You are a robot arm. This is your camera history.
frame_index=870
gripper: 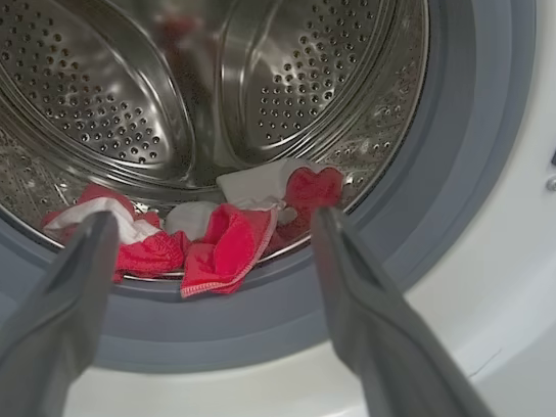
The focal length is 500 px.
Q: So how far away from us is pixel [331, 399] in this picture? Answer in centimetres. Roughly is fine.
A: About 35 centimetres
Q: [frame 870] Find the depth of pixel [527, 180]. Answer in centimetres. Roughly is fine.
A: About 27 centimetres
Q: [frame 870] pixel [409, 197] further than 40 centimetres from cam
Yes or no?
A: No
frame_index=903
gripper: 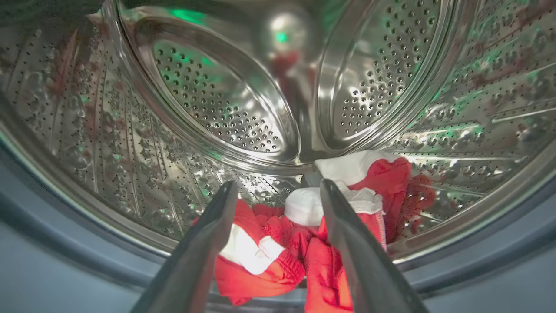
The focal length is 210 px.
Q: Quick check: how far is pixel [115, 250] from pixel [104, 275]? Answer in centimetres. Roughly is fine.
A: About 2 centimetres
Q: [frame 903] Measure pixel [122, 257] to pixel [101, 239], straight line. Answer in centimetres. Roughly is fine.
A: About 2 centimetres
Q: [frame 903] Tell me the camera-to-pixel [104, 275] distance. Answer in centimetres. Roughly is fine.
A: About 15 centimetres
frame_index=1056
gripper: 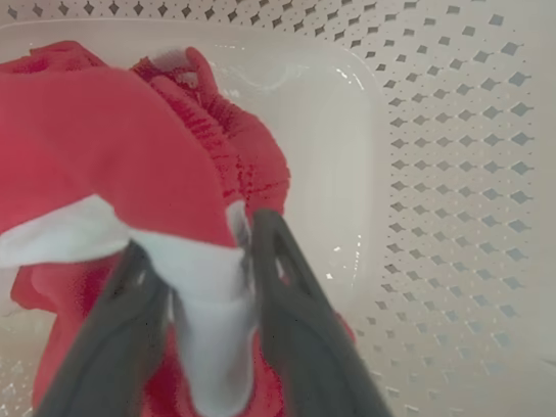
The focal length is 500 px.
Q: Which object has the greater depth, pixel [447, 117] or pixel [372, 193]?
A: Pixel [372, 193]
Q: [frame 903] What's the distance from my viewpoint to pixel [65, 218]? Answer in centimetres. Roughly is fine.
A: About 14 centimetres
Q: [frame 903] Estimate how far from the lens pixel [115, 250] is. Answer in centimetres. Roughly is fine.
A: About 16 centimetres
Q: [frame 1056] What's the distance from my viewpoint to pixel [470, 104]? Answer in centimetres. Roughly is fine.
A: About 20 centimetres
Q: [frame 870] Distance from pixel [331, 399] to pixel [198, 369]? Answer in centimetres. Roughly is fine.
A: About 9 centimetres
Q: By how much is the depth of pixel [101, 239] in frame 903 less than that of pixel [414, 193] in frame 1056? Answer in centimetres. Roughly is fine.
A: 7 centimetres
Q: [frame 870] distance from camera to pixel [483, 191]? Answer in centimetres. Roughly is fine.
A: About 27 centimetres
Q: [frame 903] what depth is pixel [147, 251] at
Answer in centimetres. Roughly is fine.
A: About 18 centimetres
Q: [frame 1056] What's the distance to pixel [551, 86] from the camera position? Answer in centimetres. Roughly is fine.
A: About 18 centimetres
